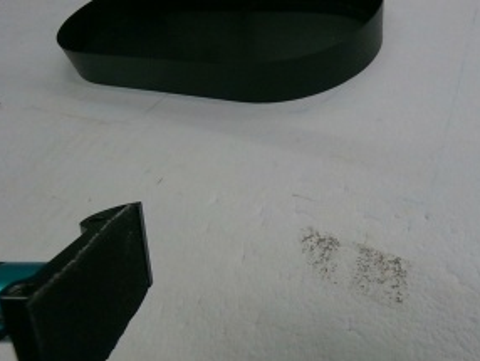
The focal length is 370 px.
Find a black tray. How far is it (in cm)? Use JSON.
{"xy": [262, 51], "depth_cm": 29.4}
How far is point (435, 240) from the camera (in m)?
0.158
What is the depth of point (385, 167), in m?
0.191
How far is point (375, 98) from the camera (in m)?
0.230
